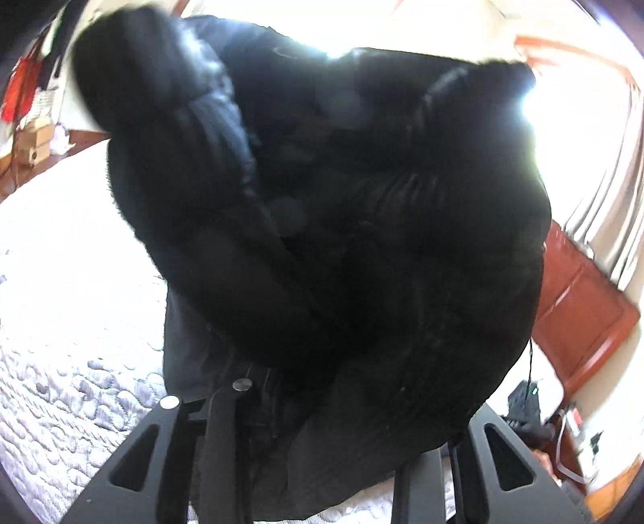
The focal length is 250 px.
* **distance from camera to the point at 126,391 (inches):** 7.2
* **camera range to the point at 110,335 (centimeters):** 21.3
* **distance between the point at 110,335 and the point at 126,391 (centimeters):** 7.5
